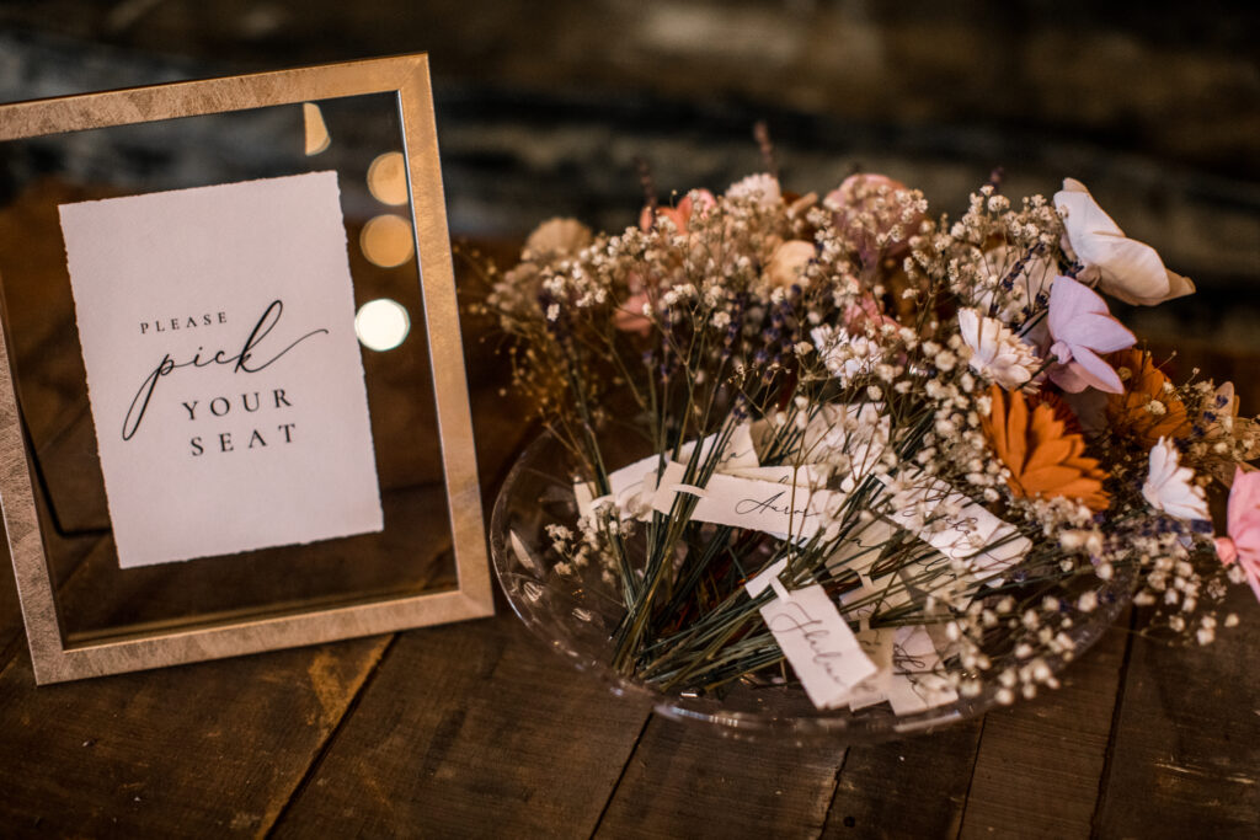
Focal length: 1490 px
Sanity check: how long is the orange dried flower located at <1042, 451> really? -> About 2.7 inches.
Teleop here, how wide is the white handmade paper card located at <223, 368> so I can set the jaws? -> About 5.1 inches.
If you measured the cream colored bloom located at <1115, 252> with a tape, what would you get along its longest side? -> About 2.7 inches.
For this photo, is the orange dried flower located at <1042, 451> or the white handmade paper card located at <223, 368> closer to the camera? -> The orange dried flower.
